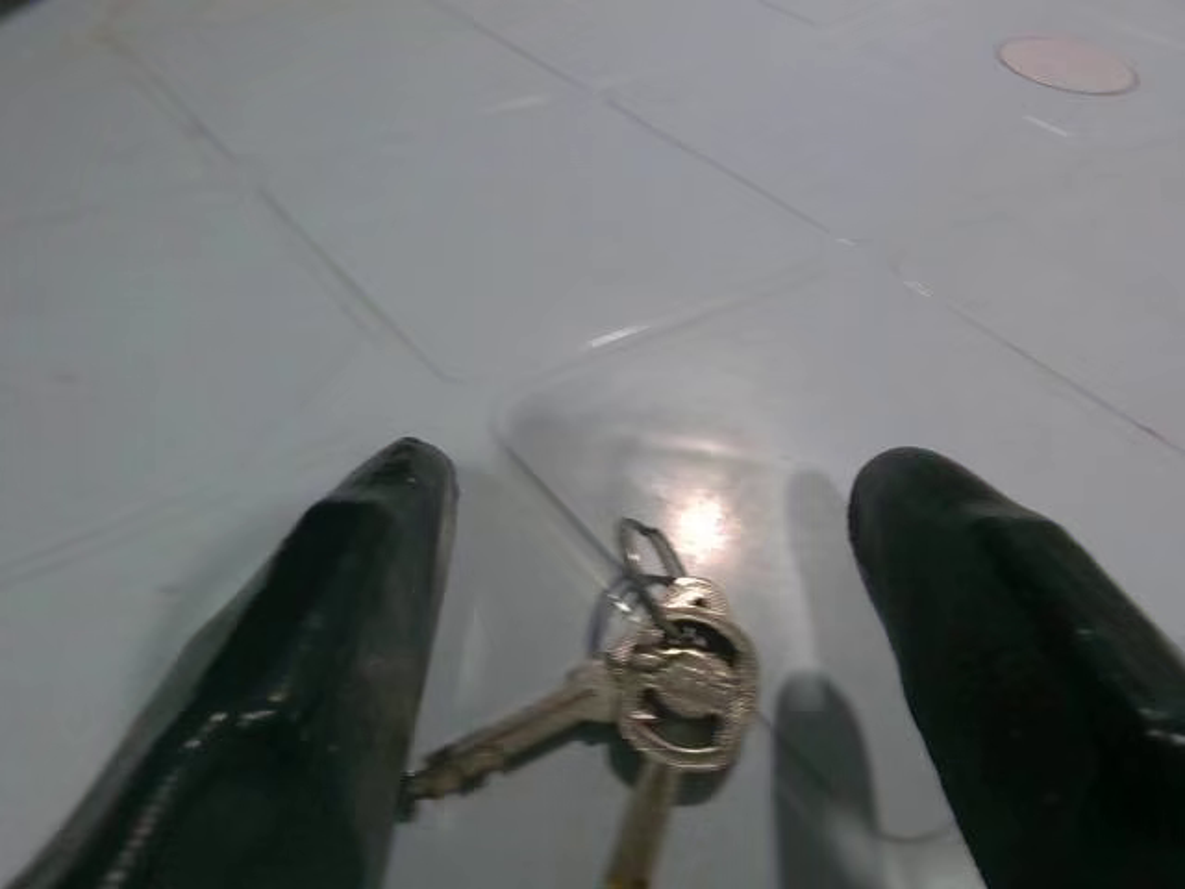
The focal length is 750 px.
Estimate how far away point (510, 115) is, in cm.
22.4
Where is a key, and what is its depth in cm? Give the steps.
Pixel: (458, 767)
Edges: (422, 798), (619, 680)
Apparent span = √((619 - 422)² + (798 - 680)²) = 230 px
True span ≈ 3.0 cm
Distance from the camera = focal length · true span / apparent span = 750 · 3.0 / 230 = 9.8 cm
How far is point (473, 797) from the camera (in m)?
0.096
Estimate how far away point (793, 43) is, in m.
0.271
